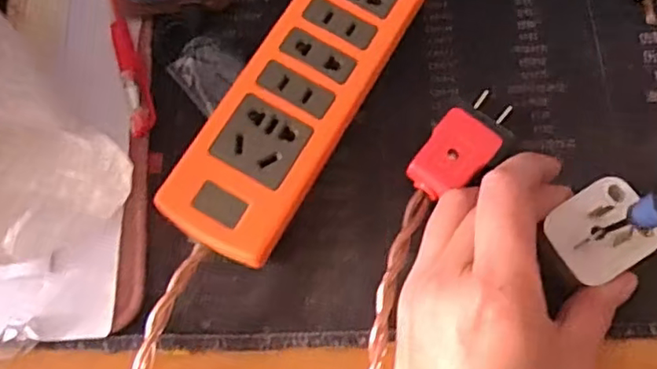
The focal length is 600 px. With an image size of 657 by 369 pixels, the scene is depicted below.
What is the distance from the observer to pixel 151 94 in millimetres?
315

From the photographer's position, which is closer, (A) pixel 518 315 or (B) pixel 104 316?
(A) pixel 518 315

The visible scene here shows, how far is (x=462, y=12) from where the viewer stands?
32.3cm

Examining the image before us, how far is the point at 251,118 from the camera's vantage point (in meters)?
0.277

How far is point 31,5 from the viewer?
1.107 ft

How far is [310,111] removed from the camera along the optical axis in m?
0.280

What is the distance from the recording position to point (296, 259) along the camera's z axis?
0.288 meters

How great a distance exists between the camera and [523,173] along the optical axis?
0.232m

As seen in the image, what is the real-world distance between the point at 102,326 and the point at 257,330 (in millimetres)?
69

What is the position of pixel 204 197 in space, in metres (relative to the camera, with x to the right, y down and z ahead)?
(-0.054, 0.005, 0.267)

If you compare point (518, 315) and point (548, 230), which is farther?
point (548, 230)

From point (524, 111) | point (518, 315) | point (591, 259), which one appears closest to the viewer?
point (518, 315)

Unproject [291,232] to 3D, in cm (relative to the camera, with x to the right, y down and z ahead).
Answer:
(-1.7, 2.3, 29.1)

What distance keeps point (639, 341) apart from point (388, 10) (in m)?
0.193

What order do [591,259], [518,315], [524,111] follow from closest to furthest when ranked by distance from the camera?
[518,315] < [591,259] < [524,111]

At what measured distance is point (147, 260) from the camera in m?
0.292

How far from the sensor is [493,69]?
1.013 ft

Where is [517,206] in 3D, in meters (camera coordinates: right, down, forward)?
(0.071, 0.008, 0.222)

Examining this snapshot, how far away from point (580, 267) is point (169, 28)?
0.239 meters

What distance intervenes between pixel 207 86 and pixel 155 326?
0.397 ft

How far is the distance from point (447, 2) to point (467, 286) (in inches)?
6.91

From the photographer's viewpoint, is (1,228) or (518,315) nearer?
(518,315)
